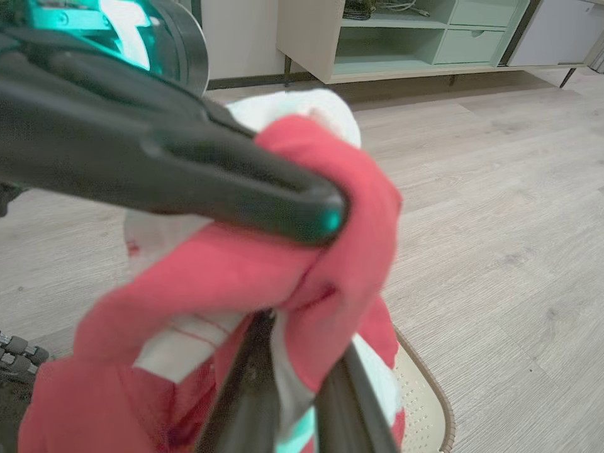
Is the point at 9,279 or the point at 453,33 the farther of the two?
the point at 453,33

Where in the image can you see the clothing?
(345, 245)

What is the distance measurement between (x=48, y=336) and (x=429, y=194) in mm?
1053

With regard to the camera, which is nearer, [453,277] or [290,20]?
[453,277]

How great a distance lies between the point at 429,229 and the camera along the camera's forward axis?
912 mm

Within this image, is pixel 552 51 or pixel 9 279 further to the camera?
pixel 552 51

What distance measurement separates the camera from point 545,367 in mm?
656

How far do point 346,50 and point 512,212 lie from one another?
3.120 feet

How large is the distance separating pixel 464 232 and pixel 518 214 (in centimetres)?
26.1

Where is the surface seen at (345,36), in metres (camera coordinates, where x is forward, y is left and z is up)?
(1.482, -0.208, 0.902)

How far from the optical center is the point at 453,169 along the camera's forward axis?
1168 millimetres

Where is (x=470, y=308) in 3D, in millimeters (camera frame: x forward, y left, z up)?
(735, -391, -192)

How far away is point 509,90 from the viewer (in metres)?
1.92

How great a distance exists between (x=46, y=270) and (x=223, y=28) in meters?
1.11

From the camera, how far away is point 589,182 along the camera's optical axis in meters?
1.27

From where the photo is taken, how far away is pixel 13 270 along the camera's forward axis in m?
0.64

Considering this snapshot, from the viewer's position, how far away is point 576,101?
2015mm

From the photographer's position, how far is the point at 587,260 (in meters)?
0.92
